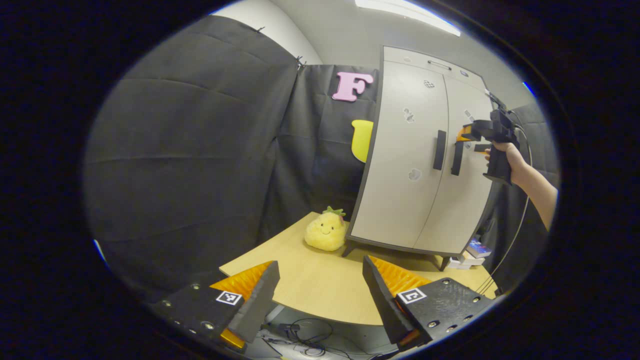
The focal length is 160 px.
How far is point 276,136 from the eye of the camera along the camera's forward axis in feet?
3.63

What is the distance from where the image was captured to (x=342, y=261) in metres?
0.62

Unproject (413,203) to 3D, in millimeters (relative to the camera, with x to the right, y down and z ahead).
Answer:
(338, 84, 490)

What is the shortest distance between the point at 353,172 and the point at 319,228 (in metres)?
0.53

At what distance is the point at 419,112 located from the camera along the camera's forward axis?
0.43 meters

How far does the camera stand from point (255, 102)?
80.1 cm

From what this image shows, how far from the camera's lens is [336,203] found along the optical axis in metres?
1.11

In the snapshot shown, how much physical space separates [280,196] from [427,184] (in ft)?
3.27

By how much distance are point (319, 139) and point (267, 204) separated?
27.58 inches

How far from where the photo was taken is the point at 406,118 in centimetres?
45.7

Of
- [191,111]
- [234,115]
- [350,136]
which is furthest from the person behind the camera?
[350,136]

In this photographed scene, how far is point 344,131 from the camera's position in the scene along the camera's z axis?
102.6cm

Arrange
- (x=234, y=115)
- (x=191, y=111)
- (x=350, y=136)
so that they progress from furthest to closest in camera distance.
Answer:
(x=350, y=136) > (x=234, y=115) > (x=191, y=111)

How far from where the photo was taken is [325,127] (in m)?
1.05

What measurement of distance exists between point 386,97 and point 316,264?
778 mm

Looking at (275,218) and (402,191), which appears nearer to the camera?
(402,191)

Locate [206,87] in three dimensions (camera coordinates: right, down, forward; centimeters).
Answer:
(-51.4, -49.4, 47.2)

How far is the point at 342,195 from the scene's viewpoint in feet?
3.58

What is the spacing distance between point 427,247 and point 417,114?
0.58m

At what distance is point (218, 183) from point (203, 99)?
0.49 metres

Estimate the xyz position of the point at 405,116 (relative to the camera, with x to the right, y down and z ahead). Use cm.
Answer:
(30.4, -26.2, 45.6)

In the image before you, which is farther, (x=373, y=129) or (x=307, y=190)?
(x=307, y=190)

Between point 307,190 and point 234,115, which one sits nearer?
point 234,115
